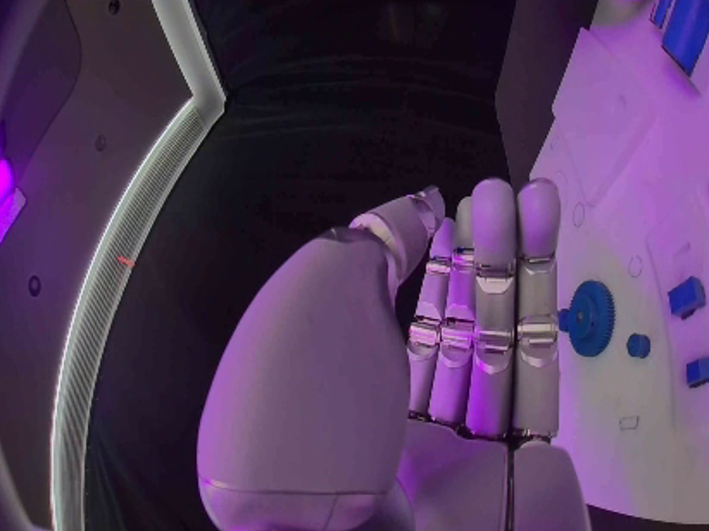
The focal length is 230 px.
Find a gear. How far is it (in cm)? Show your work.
Pixel: (590, 319)
Edge pixels: (588, 281), (588, 356)
Apparent span = 356 - 281 = 75 px
Physical span ≈ 5.8 cm
Distance = focal length * physical span / apparent span = 230 * 5.8 / 75 = 17.8 cm
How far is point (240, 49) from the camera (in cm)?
101.3
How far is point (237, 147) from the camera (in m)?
1.06
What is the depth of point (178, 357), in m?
0.71
